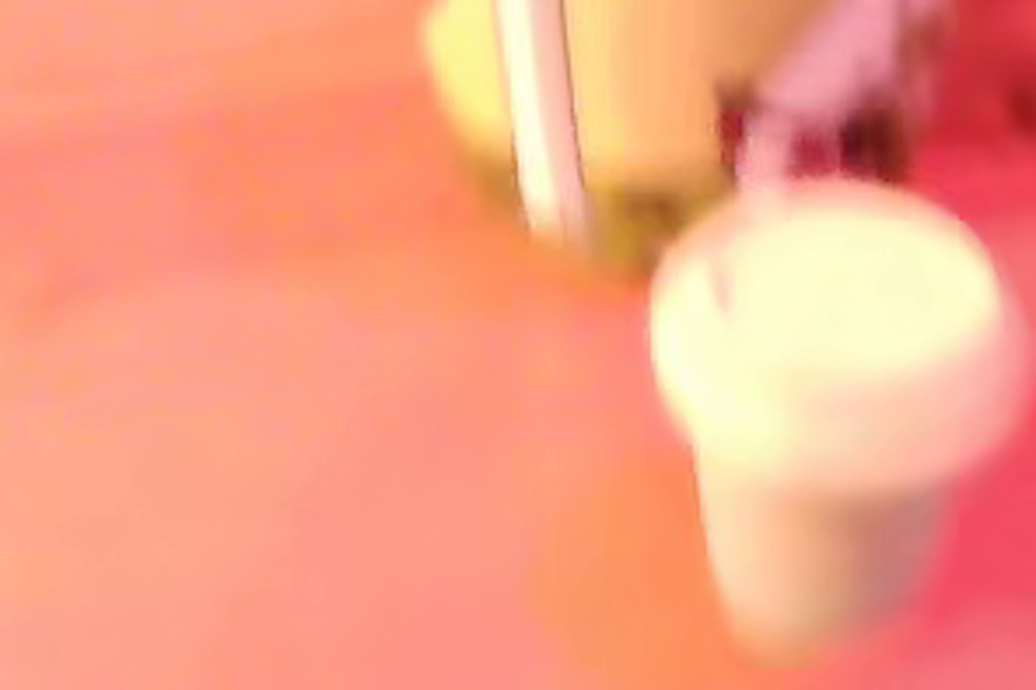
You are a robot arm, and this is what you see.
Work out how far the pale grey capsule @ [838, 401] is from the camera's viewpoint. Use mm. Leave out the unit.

144

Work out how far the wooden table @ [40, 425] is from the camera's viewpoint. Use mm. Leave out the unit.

193

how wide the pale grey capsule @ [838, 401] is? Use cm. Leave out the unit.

3.5

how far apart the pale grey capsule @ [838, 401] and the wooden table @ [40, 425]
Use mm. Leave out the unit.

106

